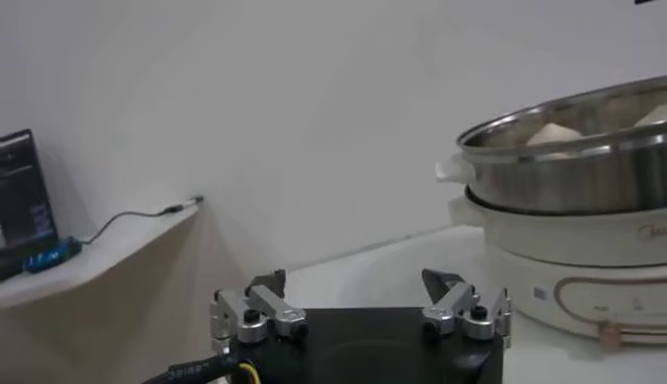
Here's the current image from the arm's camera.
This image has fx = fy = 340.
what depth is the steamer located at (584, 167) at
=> Approximately 29.4 cm.
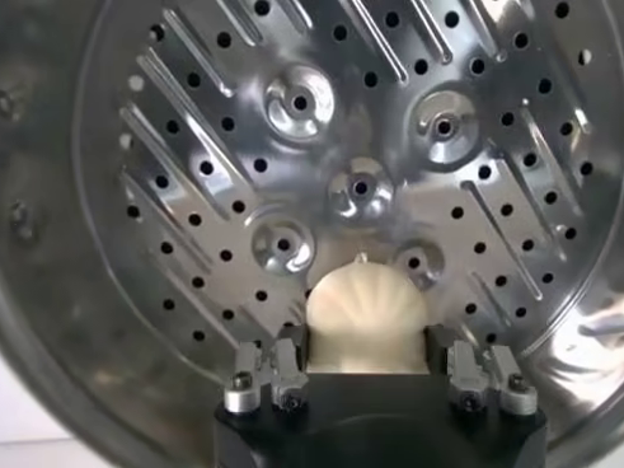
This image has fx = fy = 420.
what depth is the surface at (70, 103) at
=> Approximately 19.8 cm.
